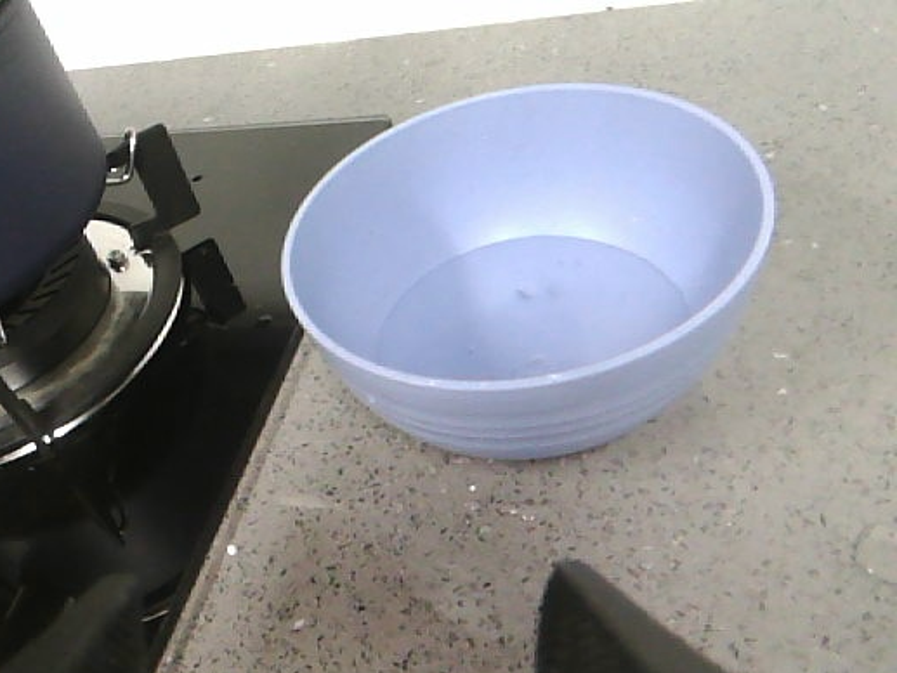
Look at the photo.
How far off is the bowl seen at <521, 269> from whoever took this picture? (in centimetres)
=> 32.8
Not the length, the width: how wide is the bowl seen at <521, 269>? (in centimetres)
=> 14.7
